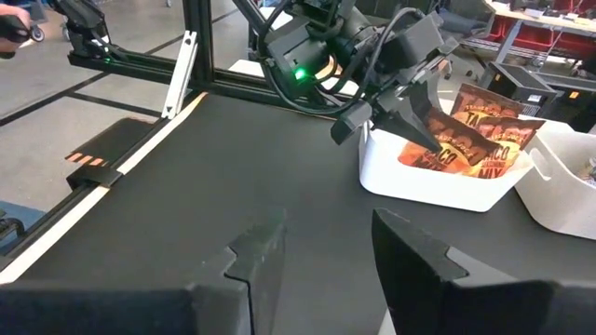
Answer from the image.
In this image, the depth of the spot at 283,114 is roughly 52.5 cm.
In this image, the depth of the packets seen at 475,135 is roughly 34.2 cm.
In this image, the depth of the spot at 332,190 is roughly 39.3 cm.
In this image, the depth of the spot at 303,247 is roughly 31.9 cm.
